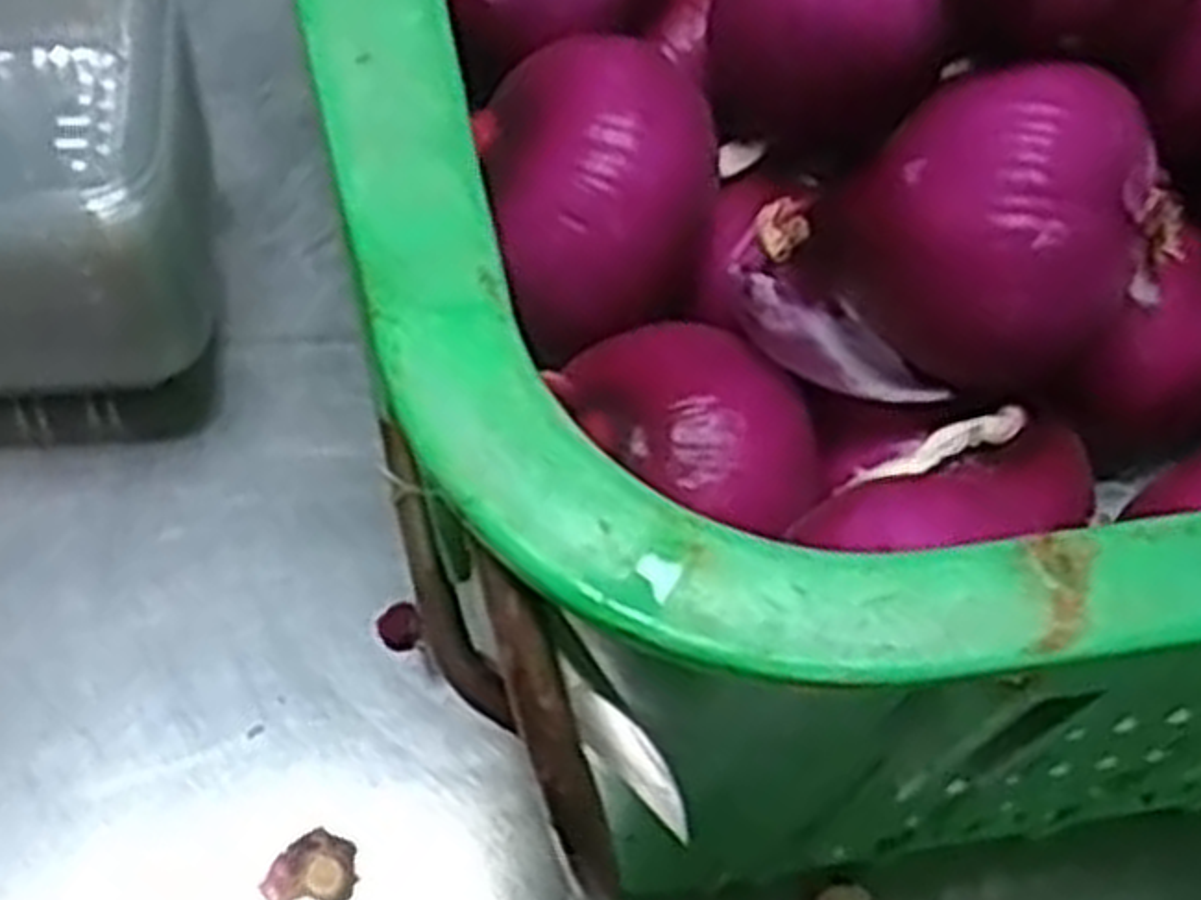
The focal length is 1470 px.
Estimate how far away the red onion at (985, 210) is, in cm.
43.8
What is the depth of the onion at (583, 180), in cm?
48.1
